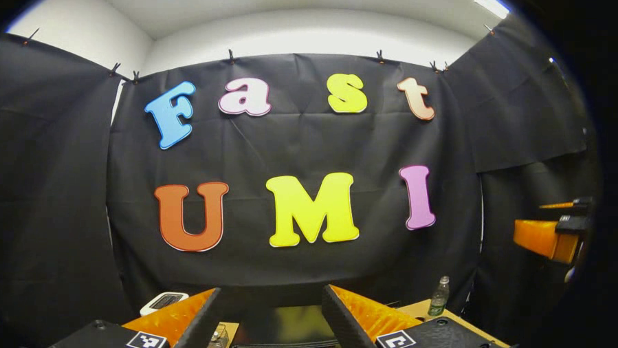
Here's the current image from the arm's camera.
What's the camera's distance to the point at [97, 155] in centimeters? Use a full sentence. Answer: The depth at the point at [97, 155] is 57.6 centimeters.
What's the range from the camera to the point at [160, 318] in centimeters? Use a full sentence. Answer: The camera sees the point at [160, 318] at a depth of 6.9 centimeters.
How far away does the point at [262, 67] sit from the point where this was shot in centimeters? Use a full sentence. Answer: The z-distance from the camera to the point at [262, 67] is 93.7 centimeters.
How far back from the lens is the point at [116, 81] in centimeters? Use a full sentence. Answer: Judging by eye, the point at [116, 81] is 70.4 centimeters from the camera.
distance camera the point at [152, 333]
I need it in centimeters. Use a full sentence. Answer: The point at [152, 333] lies at roughly 5.3 centimeters from the camera.
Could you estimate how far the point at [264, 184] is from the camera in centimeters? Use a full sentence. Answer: The depth at the point at [264, 184] is 78.8 centimeters.
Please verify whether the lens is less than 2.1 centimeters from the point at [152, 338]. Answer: no
